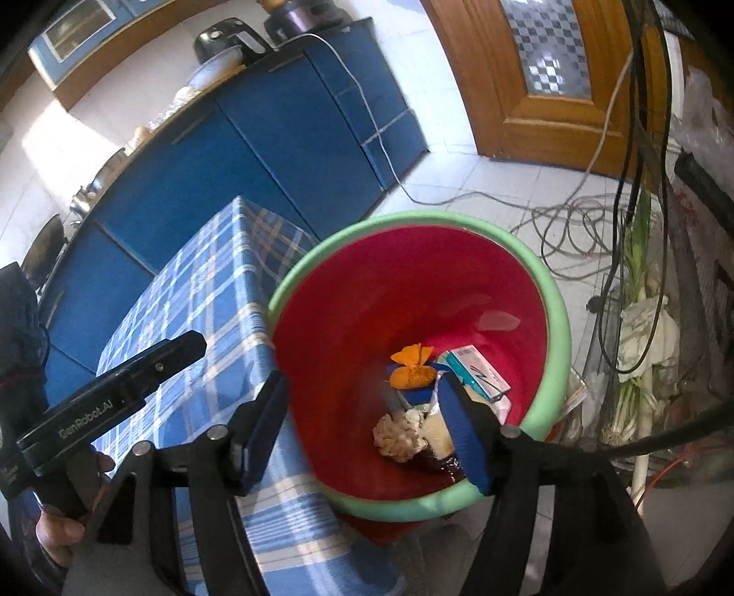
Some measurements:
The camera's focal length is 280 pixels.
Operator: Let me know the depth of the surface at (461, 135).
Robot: 43.3 inches
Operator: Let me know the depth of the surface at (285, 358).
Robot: 10.0 inches
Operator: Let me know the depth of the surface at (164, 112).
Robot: 21.2 inches
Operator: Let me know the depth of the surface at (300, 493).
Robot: 4.8 inches
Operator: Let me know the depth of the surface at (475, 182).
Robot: 40.5 inches
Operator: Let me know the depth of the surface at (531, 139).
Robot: 32.4 inches
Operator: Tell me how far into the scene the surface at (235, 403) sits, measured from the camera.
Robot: 6.9 inches
